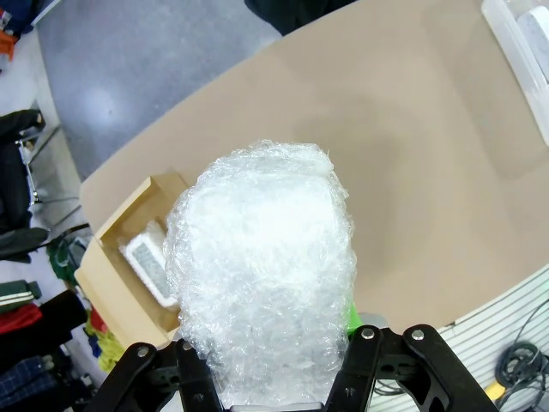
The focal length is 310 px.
How far off is the spot at (x=220, y=185) from whoever took this picture? Tell me briefly.

The depth is 3.9 inches.

Estimate depth: the spot at (x=519, y=248). Tell me briefly.

It's about 17.8 inches away.

Which one is farther, camera-wise: the spot at (x=219, y=327) or the spot at (x=165, y=74)? Tell me briefly.

That's the spot at (x=165, y=74).

How far does the spot at (x=320, y=174) lie from the point of view of this shot? Tell me briefly.

Roughly 4.3 inches from the viewpoint.

What distance is there between the spot at (x=70, y=365) and the spot at (x=219, y=327)? Tell me briefly.

Somewhere around 111.9 inches.

What depth would a depth sensor at the camera report for the spot at (x=170, y=132)? Tell me briefly.

Depth: 21.3 inches.

Let me know the depth of the spot at (x=70, y=365). Tell me briefly.

About 78.0 inches from the camera.

